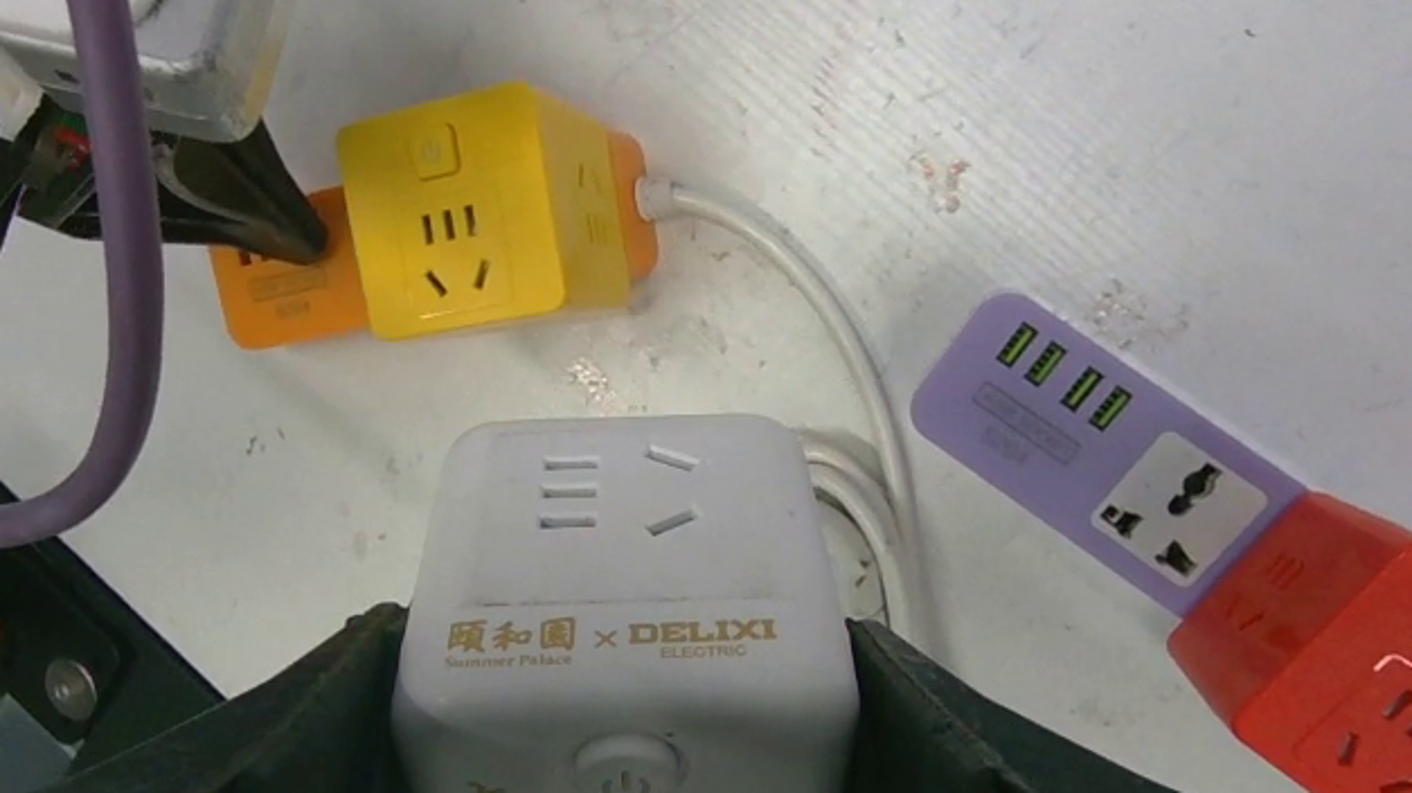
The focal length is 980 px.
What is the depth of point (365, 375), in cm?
38.0
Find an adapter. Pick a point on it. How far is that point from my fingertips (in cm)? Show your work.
Where the fingertips would meet: at (626, 623), depth ≈ 14.9 cm
Adapter: at (629, 685), depth ≈ 11.2 cm
Forward = object depth - fingertip depth = 11.2 - 14.9 = -3.7 cm
Right of the fingertips ≈ 0.1 cm
Down from the fingertips ≈ 0.3 cm
Total distance = sqrt(forward^2 + right^2 + down^2) = sqrt((-3.7)^2 + 0.1^2 + 0.3^2) = 3.7 cm
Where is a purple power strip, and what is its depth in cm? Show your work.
Location: (1034, 404)
Opposite edges: (951, 346), (1242, 551)
Size in the image = sqrt((1242 - 951)^2 + (551 - 346)^2) = 356 px
Real size ≈ 9.9 cm
Depth = focal length * real size / size in the image = 980 * 9.9 / 356 = 27.3 cm
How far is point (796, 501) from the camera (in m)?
0.14
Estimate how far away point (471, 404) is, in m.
0.37
